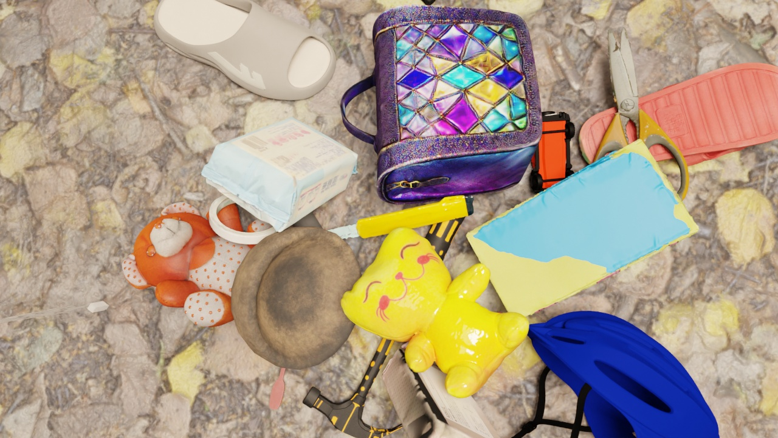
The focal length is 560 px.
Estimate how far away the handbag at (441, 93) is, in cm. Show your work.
Opposite edges: (340, 104), (540, 104)
Actual size across the line of sight ≈ 23.5 cm
Size in pixels = 540 - 340 = 200 px
Depth = focal length · actual size / size in pixels = 560 · 23.5 / 200 = 65.8 cm
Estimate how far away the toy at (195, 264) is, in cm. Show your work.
Opposite edges: (123, 260), (242, 260)
Actual size across the line of sight ≈ 14.8 cm
Size in pixels = 242 - 123 = 119 px
Depth = focal length · actual size / size in pixels = 560 · 14.8 / 119 = 69.6 cm
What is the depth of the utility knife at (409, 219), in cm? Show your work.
Opposite edges: (331, 232), (473, 199)
Actual size across the line of sight ≈ 17.8 cm
Size in pixels = √((473 - 331)² + (232 - 199)²) = 146 px
Depth = focal length · actual size / size in pixels = 560 · 17.8 / 146 = 68.3 cm
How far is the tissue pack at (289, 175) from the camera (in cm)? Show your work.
Opposite edges: (220, 143), (320, 206)
Actual size across the line of sight ≈ 14.2 cm
Size in pixels = √((320 - 220)² + (206 - 143)²) = 118 px
Depth = focal length · actual size / size in pixels = 560 · 14.2 / 118 = 67.4 cm
